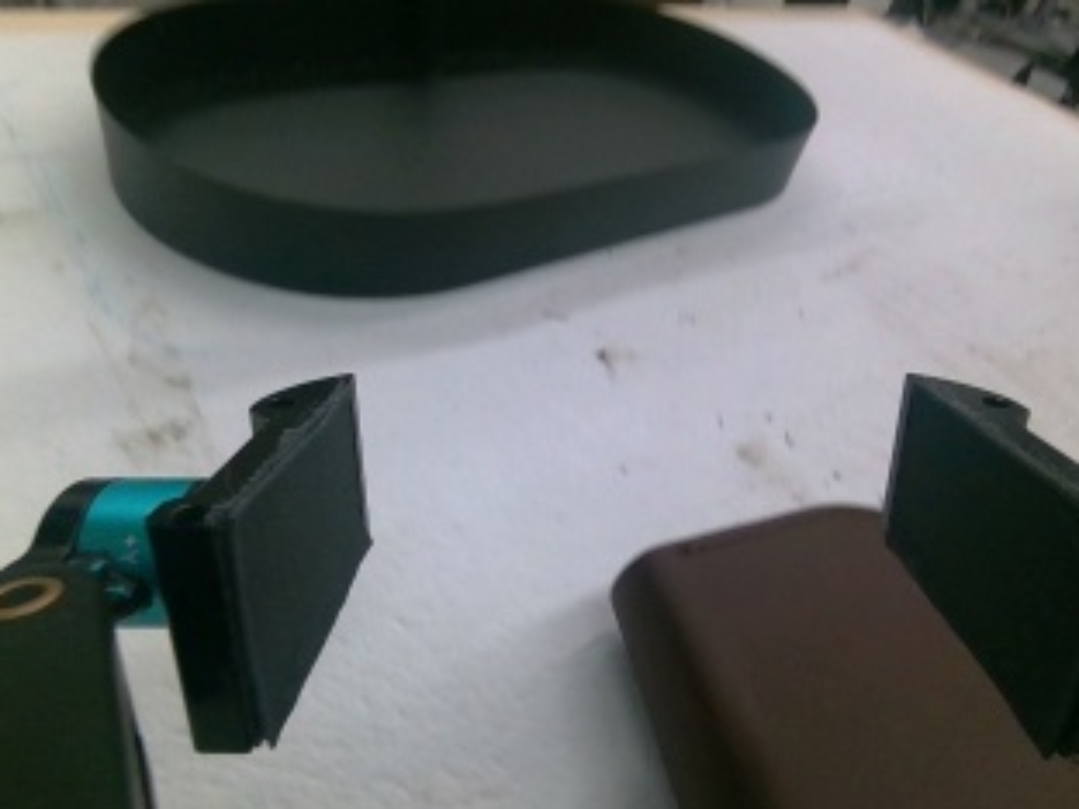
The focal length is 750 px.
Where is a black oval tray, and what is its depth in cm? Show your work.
Position in the image: (375, 146)
Edge pixels: (108, 146), (800, 146)
Span in the image = 800 − 108 = 692 px
Real span ≈ 24.6 cm
Distance from the camera = focal length × real span ÷ span in the image = 750 × 24.6 ÷ 692 = 26.7 cm
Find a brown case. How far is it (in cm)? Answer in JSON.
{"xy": [838, 727], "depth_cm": 12.5}
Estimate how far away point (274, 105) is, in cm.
28.8
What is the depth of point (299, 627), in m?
0.081
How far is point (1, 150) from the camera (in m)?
0.233
